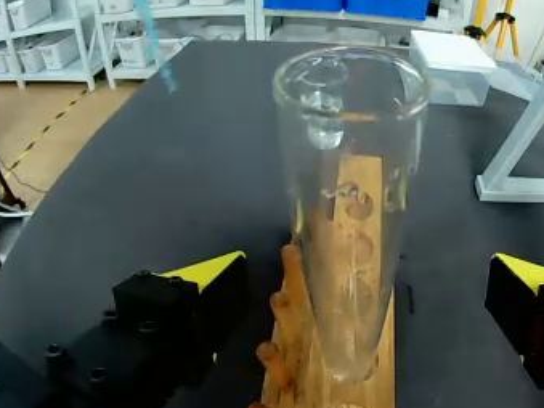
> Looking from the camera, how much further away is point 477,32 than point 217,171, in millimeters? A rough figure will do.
890 millimeters
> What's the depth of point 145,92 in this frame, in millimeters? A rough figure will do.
494 millimeters
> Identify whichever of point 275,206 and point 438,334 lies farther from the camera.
point 275,206
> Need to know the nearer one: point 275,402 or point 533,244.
point 275,402
